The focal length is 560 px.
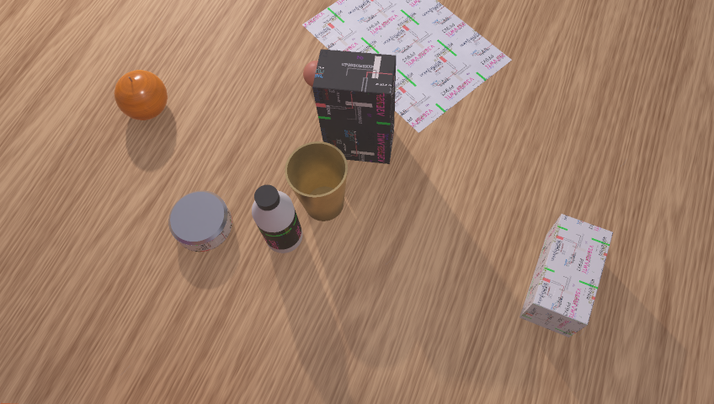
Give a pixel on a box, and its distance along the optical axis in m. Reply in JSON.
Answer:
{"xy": [356, 103], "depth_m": 0.714}

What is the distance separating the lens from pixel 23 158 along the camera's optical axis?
0.884m

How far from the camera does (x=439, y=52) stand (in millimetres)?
934

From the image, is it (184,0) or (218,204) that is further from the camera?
(184,0)

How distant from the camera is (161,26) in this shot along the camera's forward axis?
987mm

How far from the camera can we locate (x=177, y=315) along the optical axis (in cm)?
76.7

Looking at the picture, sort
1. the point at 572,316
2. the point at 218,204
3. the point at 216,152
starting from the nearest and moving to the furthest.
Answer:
the point at 572,316, the point at 218,204, the point at 216,152

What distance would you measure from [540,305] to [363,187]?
305 mm

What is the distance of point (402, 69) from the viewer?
92.3 cm

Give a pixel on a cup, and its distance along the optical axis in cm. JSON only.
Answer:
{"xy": [318, 178], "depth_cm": 81.4}

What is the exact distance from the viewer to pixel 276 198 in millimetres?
684

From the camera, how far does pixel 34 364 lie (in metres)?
0.747

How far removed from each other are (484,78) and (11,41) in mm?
828

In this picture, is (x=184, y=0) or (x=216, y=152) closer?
(x=216, y=152)

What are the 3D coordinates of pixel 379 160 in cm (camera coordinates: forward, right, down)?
(84.3, 3.4, -6.3)

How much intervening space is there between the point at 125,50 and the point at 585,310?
0.838 metres

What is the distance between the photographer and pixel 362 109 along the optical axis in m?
0.726

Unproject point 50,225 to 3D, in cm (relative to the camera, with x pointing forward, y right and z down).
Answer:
(83.3, -45.8, 3.6)

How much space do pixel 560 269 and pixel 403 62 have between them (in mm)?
433
